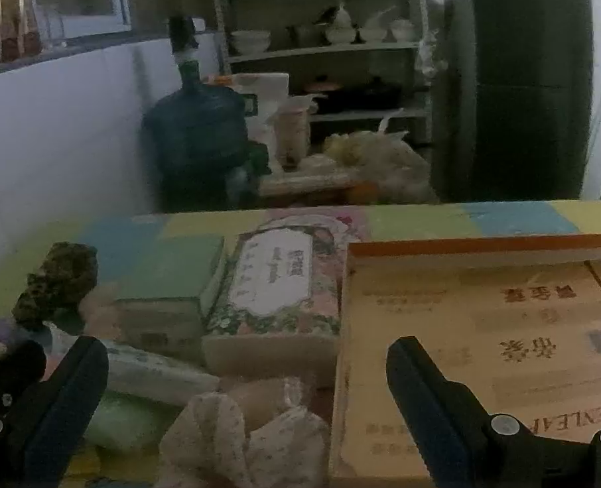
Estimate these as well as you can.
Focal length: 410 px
Tell me whether pixel 248,43 is closer to the camera than pixel 219,164. -> no
What's the depth to the floral box, in mm? -> 273
Estimate how far from the lens pixel 373,387 is. Measure in mm. -> 258
